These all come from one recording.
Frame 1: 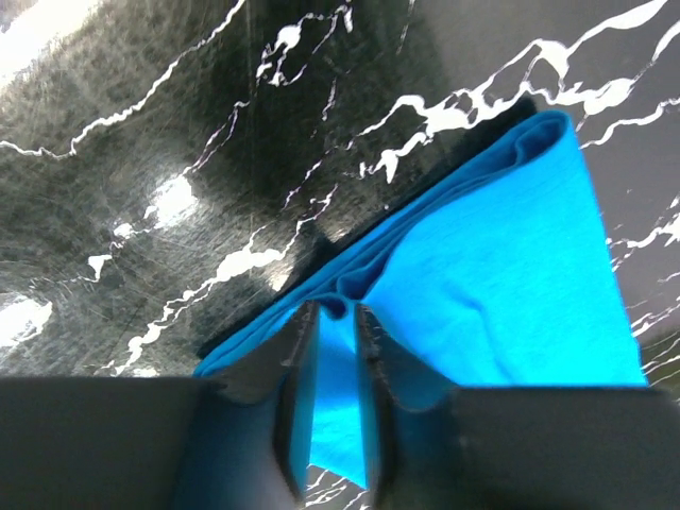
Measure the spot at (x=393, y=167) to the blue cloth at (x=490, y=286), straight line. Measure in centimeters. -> 9.1 centimeters
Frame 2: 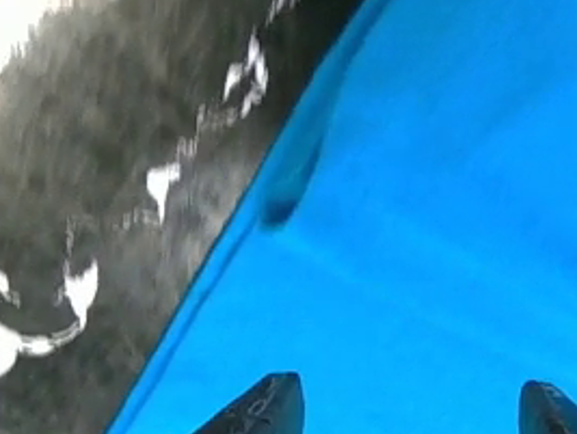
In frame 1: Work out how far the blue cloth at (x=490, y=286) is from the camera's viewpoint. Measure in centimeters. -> 21.3 centimeters
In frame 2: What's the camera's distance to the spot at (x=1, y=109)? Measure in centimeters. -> 19.3 centimeters
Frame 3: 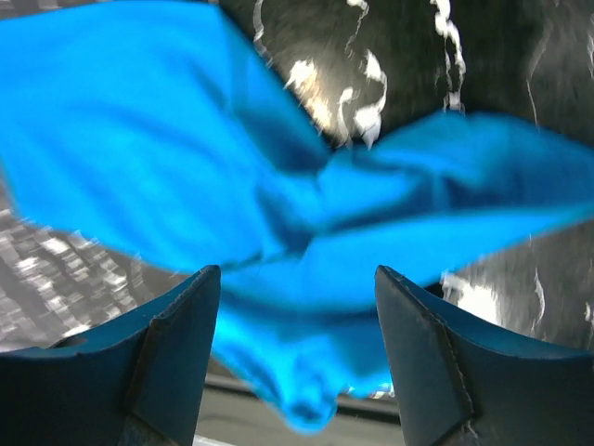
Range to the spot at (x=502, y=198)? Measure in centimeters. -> 19.1 centimeters
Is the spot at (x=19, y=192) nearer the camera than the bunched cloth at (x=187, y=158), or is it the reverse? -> the bunched cloth at (x=187, y=158)
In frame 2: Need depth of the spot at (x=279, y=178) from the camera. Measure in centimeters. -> 20.0 centimeters
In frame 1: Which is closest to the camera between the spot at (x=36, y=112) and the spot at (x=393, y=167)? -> the spot at (x=36, y=112)
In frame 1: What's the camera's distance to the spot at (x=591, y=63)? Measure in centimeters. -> 15.8 centimeters
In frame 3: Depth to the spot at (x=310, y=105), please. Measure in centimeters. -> 21.3 centimeters
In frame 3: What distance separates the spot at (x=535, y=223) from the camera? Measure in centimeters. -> 16.9 centimeters
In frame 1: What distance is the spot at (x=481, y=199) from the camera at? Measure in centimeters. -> 17.1 centimeters
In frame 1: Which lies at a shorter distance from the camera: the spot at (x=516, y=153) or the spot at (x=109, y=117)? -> the spot at (x=109, y=117)
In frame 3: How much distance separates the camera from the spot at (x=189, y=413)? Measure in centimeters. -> 10.8 centimeters
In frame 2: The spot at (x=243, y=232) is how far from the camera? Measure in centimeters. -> 20.5 centimeters
